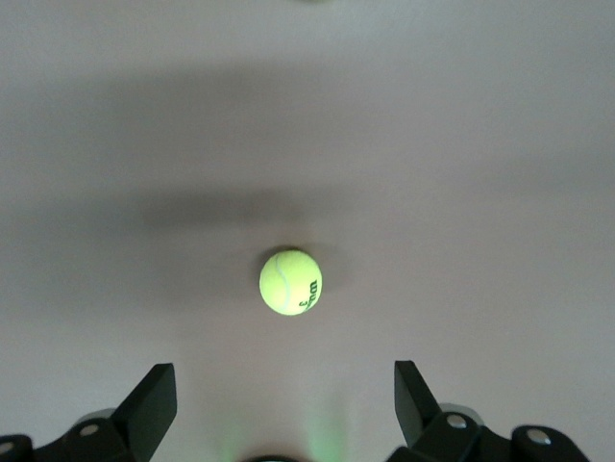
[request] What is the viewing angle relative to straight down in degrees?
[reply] 27
